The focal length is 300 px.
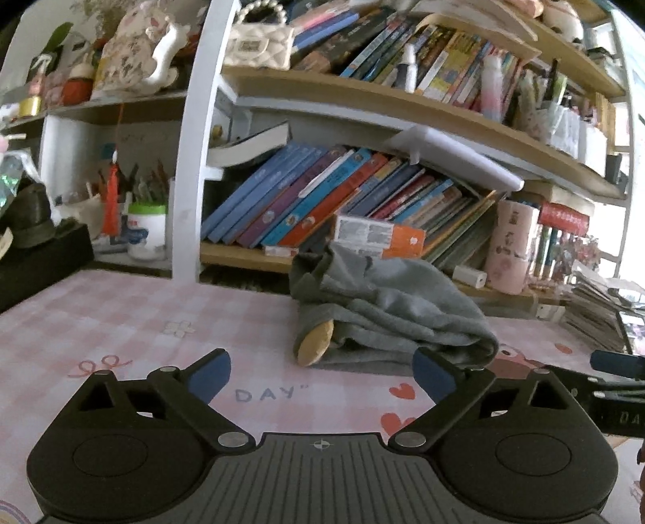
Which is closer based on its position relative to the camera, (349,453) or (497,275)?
(349,453)

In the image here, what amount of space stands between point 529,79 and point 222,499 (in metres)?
0.726

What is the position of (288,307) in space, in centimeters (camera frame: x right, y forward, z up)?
(-4.4, 38.7, -5.9)

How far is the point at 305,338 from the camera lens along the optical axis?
9.93 inches

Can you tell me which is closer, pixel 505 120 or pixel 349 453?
pixel 349 453

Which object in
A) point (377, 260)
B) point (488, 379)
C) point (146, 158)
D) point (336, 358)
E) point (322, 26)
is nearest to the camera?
point (488, 379)

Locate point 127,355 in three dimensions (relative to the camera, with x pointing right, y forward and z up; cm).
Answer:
(-17.7, 22.3, -8.2)

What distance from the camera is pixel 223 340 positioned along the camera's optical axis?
28.7 centimetres

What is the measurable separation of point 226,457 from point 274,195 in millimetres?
469

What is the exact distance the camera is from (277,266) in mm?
451

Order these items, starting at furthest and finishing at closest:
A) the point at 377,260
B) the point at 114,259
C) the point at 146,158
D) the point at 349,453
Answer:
the point at 146,158, the point at 114,259, the point at 377,260, the point at 349,453

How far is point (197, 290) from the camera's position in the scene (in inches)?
15.53

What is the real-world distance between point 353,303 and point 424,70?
46.1 cm

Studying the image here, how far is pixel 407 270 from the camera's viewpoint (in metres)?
0.359

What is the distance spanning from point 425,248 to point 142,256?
497 millimetres

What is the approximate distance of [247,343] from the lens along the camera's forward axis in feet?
0.942

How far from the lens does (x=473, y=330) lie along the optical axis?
266mm

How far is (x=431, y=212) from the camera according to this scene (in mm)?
511

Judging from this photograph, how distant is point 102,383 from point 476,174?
514mm

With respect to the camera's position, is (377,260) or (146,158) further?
(146,158)

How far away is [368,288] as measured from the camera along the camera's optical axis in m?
0.277

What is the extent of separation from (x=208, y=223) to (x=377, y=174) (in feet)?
0.983

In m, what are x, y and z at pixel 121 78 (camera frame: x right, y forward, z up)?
(-0.319, 0.335, 0.298)
